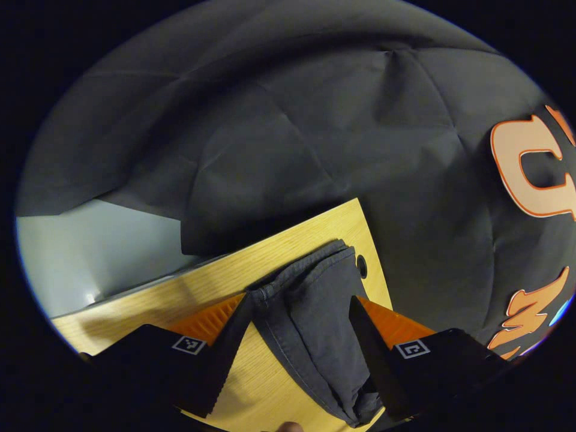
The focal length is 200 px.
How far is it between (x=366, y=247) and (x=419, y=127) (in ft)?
1.303

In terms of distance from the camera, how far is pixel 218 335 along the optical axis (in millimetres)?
86

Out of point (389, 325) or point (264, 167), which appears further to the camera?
point (264, 167)

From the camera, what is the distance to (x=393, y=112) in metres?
0.372

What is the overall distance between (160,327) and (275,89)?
1.819 feet

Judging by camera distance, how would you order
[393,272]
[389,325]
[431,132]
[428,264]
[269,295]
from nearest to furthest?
[389,325] < [269,295] < [431,132] < [428,264] < [393,272]

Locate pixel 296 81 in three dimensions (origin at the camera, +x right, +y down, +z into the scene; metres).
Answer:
(0.011, -0.387, 0.376)

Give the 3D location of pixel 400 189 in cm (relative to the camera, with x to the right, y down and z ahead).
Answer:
(30.3, -8.3, 45.3)

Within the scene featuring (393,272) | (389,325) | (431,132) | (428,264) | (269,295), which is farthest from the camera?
(393,272)

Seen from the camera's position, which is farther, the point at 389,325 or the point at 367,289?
the point at 367,289

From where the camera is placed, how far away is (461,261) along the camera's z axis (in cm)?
34.3

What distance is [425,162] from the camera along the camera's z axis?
0.389 m

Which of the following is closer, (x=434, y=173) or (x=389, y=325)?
(x=389, y=325)

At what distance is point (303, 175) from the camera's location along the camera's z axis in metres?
0.565

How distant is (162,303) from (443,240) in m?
0.577

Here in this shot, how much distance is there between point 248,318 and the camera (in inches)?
5.43

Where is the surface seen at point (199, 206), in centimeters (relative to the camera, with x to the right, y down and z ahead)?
(-33.4, -4.1, 66.9)

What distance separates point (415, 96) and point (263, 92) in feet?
1.283

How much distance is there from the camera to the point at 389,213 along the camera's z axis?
1.604 feet

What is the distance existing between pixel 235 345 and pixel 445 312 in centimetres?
64.3

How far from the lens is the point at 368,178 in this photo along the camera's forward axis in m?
0.502

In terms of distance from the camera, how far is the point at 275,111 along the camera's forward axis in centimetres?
44.9

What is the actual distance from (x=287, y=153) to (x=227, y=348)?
1.759 ft
